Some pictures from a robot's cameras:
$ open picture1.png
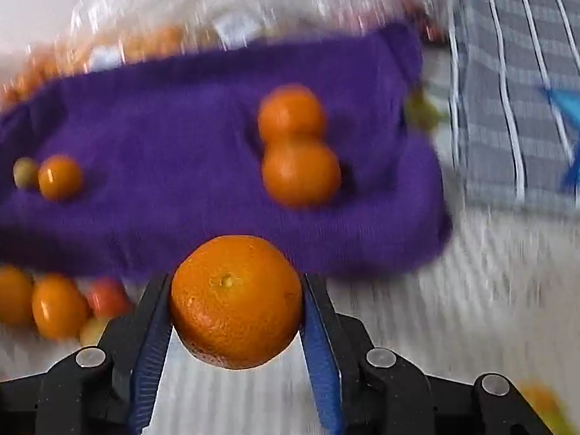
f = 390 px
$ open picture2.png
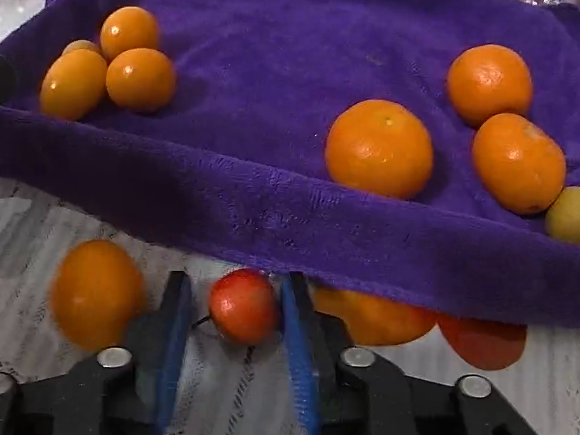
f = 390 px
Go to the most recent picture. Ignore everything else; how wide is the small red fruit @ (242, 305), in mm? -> 19
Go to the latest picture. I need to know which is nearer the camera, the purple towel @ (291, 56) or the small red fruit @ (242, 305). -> small red fruit
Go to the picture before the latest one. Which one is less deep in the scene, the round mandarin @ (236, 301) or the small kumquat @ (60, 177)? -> round mandarin
